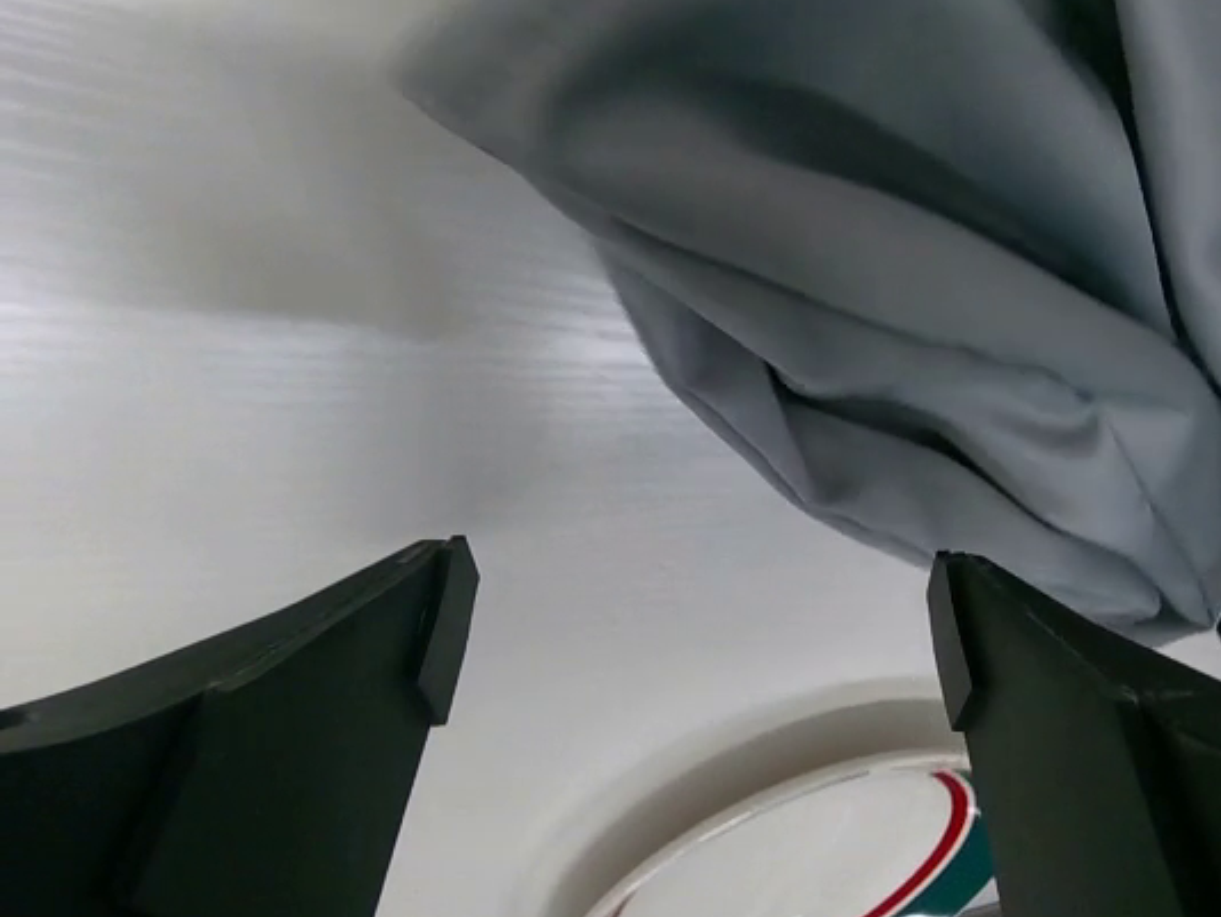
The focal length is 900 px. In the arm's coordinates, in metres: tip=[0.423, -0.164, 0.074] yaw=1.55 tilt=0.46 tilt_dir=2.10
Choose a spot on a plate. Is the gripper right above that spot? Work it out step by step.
Plate: at (794, 897)
Going straight down, the gripper lands at: (598, 393)
Error right in the picture ≈ 0.063 m
Error up in the picture ≈ -0.267 m
Picture right, in the arm's axes = (cos(yaw), sin(yaw)) = (cos(1.55), sin(1.55)) = (0.021, 1.000)
Picture up, in the arm's axes = (-sin(yaw), cos(yaw)) = (-1.000, 0.021)
Move = error right · picture right + error up · picture up = 0.063 · (0.021, 1.000) + (-0.267) · (-1.000, 0.021) = (0.268, 0.057) m
New position = tip + move = (0.423, -0.164) + (0.268, 0.057) = (0.691, -0.107) m
Distance to move = √(0.268² + 0.057²) = 0.274 m
Lined up (within 0.02 m)? 0.274 ≥ 0.02, so no
